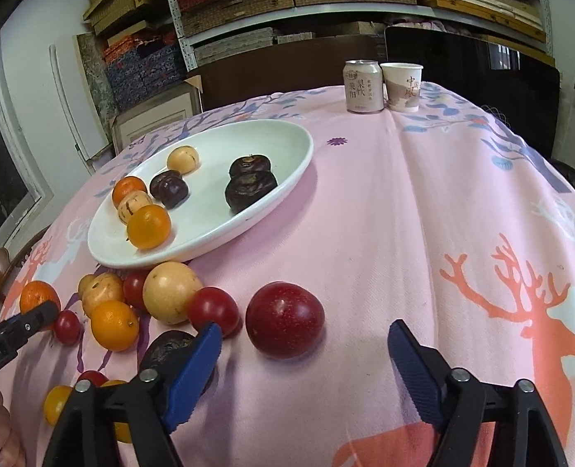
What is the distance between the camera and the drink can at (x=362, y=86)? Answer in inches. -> About 13.5 in from the camera.
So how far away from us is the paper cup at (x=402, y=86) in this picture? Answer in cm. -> The depth is 33.1 cm.
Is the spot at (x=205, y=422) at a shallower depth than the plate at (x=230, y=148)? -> Yep.
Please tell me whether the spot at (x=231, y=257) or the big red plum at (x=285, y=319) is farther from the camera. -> I'd go with the spot at (x=231, y=257).
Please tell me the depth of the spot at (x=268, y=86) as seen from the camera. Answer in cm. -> About 103.1 cm.
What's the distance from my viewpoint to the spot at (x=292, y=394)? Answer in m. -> It's 0.106 m away.
